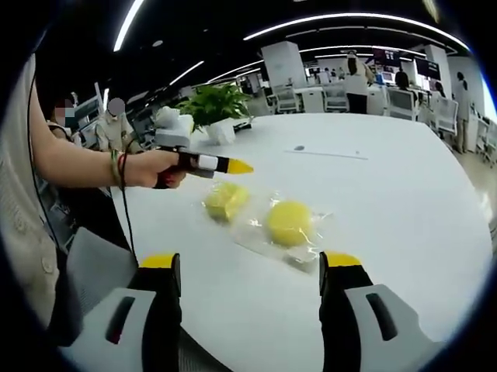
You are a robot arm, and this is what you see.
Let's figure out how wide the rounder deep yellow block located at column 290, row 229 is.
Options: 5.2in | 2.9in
2.9in
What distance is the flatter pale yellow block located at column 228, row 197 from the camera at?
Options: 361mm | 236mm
361mm
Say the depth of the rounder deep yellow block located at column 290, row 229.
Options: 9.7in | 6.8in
9.7in
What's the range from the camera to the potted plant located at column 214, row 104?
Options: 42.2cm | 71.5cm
71.5cm
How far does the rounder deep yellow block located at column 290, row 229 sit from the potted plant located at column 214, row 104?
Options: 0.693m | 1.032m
0.693m
